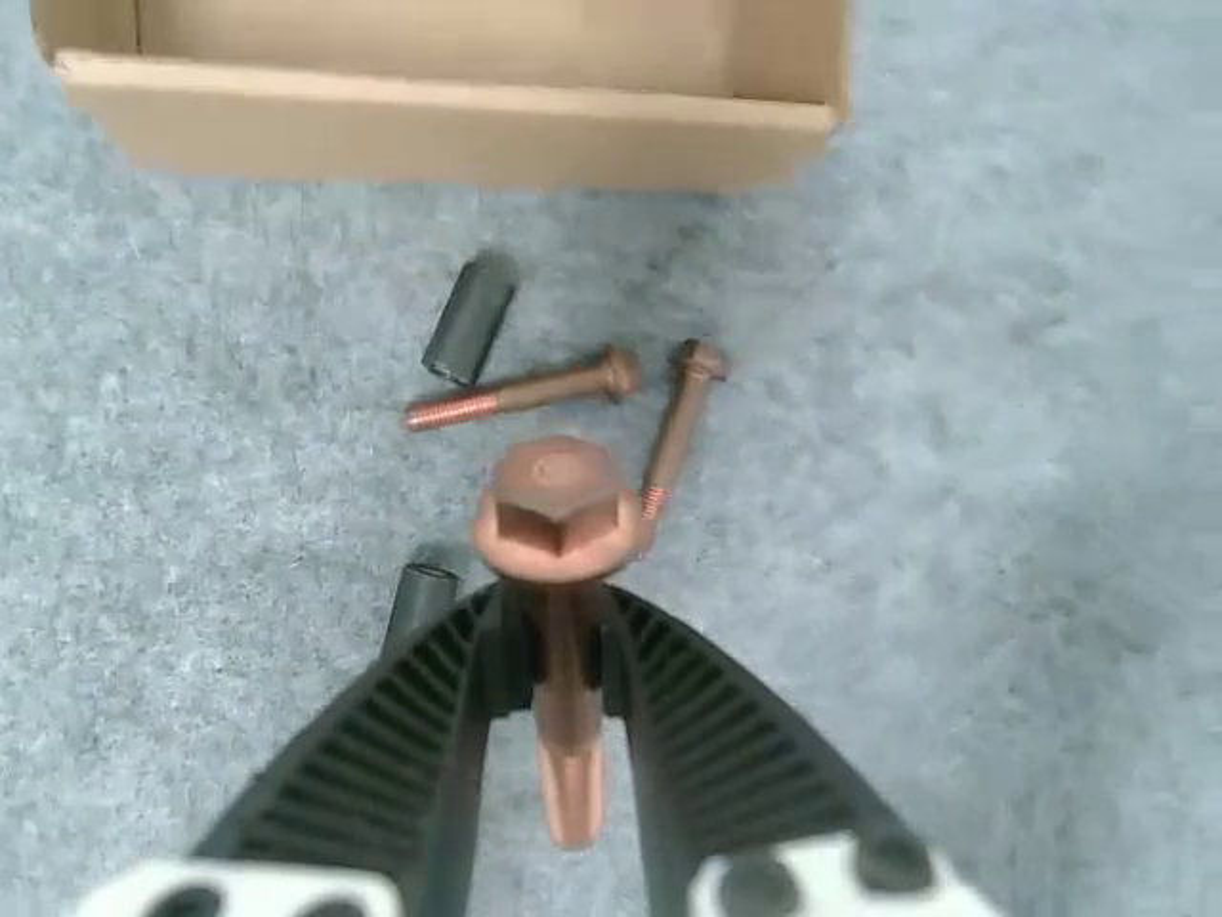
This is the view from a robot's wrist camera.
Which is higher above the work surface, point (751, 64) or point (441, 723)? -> point (441, 723)
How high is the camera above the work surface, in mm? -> ~277 mm
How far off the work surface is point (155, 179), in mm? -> ~0 mm
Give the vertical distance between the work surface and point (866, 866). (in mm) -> ~211 mm
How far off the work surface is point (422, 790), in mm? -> ~191 mm
